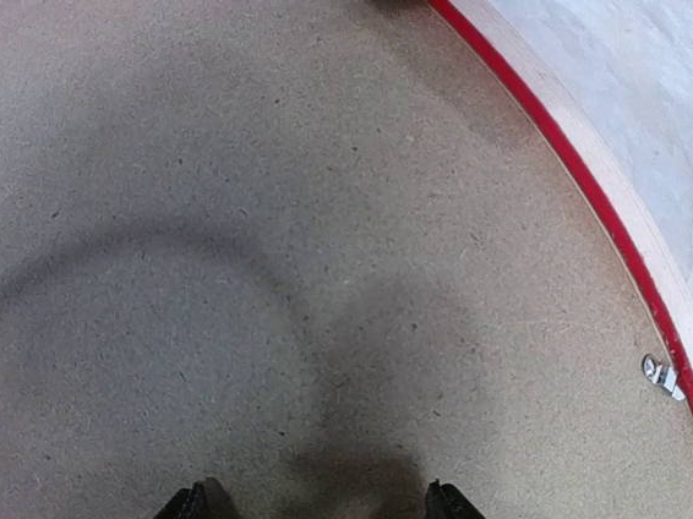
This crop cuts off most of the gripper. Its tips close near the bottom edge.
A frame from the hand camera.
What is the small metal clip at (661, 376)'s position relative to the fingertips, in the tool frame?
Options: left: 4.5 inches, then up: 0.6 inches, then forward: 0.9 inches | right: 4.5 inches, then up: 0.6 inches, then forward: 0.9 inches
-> right: 4.5 inches, then up: 0.6 inches, then forward: 0.9 inches
